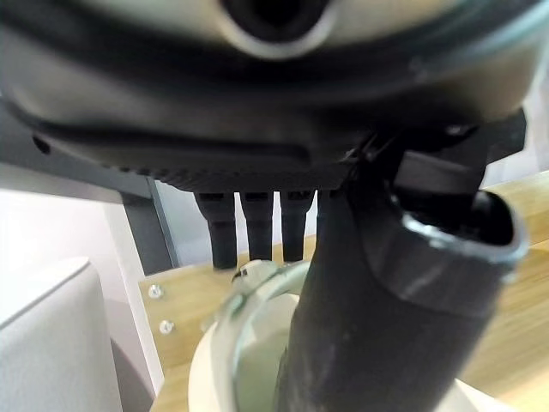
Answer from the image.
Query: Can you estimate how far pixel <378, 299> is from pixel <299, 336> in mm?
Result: 41 millimetres
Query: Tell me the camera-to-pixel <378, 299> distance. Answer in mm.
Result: 61 millimetres
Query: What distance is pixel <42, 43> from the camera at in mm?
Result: 40 millimetres
